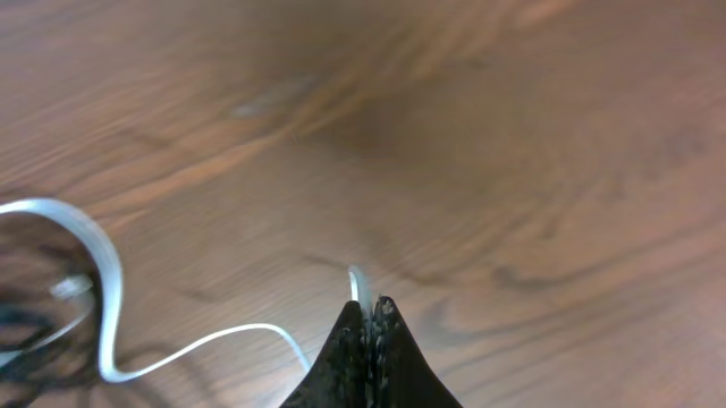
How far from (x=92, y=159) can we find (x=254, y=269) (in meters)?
0.173

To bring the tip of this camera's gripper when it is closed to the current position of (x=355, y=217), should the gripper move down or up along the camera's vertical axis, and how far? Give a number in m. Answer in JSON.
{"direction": "up", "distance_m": 0.022}

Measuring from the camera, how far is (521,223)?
316 millimetres

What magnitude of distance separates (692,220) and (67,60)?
573 millimetres

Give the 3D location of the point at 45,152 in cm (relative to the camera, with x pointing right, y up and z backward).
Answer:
(-27.4, 4.4, -31.8)

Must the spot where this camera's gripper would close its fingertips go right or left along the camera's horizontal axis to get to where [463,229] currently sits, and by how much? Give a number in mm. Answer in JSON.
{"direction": "right", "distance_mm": 89}

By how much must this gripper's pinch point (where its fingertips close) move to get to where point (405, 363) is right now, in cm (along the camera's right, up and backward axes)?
(0.8, 0.7, 3.1)

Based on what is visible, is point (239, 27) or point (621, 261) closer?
point (621, 261)

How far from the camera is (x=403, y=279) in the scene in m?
0.309

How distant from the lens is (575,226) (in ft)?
1.038

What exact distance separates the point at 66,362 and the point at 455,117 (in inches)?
15.13

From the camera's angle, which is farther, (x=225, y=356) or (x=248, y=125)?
(x=248, y=125)

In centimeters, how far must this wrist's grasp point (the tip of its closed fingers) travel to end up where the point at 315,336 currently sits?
22.3

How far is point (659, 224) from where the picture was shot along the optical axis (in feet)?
1.041

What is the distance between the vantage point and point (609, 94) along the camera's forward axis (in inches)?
13.08

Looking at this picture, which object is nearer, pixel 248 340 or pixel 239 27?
pixel 248 340

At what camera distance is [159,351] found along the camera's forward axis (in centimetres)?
29.8

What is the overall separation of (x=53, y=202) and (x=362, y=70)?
0.291m

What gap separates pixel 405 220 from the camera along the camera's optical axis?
0.315 meters

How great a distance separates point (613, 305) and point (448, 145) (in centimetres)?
19.3

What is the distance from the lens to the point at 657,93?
1.093ft

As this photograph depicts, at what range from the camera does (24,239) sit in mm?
308

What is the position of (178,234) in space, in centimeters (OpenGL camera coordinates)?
(-15.3, -2.7, -31.1)

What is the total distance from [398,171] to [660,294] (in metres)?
0.245

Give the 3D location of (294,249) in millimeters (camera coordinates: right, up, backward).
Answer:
(-55, -40, -311)
